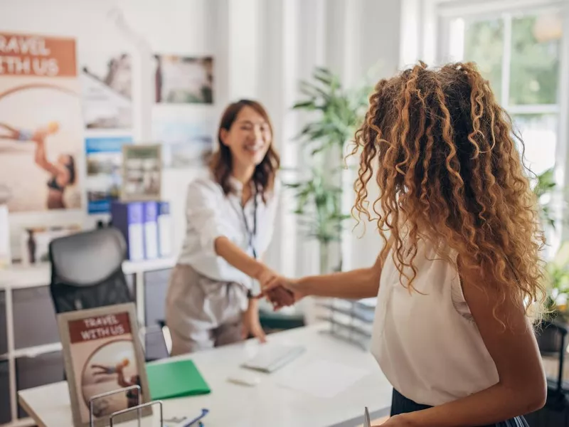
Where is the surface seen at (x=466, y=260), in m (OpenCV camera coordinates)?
(0.35, 0.09, 1.25)

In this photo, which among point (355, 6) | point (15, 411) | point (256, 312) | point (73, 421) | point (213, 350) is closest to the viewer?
point (73, 421)

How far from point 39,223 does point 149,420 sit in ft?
7.37

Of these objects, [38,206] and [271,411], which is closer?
[271,411]

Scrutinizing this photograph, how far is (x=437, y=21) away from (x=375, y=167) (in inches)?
93.2

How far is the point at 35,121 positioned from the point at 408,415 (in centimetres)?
292

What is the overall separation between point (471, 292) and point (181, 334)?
5.08 feet

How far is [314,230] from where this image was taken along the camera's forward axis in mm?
3896

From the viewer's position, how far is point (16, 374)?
10.4 feet

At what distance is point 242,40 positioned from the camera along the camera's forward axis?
13.4 feet

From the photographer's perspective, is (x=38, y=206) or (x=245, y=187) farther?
(x=38, y=206)

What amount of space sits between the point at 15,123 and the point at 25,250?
2.27ft

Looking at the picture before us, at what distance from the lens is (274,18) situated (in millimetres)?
4078

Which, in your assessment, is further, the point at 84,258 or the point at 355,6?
the point at 355,6

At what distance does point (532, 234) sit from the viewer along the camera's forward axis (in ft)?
4.44

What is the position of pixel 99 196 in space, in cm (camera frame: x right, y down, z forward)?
(-110, -10, 380)

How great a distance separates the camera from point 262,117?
2588mm

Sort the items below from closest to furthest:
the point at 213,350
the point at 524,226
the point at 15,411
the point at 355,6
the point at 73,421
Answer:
the point at 524,226
the point at 73,421
the point at 213,350
the point at 15,411
the point at 355,6

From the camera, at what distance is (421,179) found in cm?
127

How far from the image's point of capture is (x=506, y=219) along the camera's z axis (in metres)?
1.26

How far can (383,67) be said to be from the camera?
369 cm

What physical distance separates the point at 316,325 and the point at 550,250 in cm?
149

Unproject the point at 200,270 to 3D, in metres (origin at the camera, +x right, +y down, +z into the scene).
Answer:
(-0.33, 0.22, 2.54)
